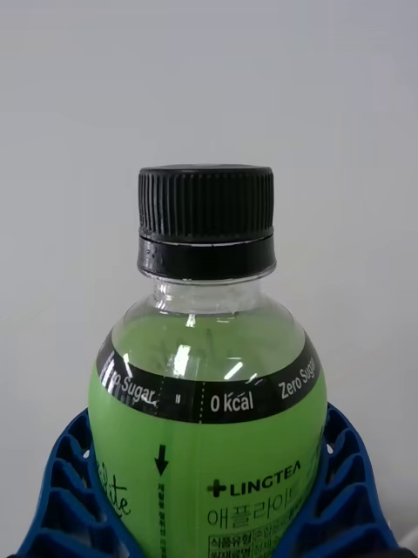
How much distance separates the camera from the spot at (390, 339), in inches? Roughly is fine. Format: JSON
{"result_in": 10}
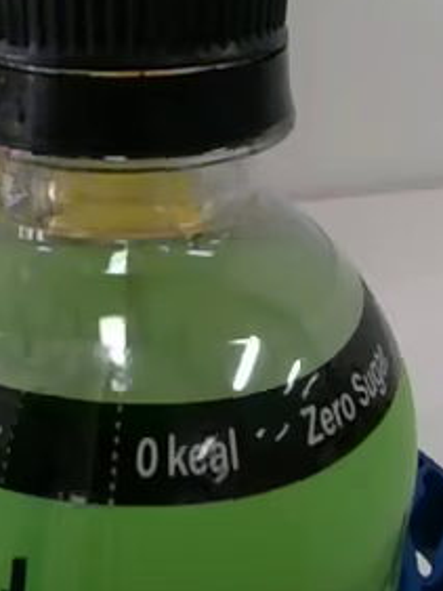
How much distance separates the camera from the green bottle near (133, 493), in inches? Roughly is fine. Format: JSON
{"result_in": 3}
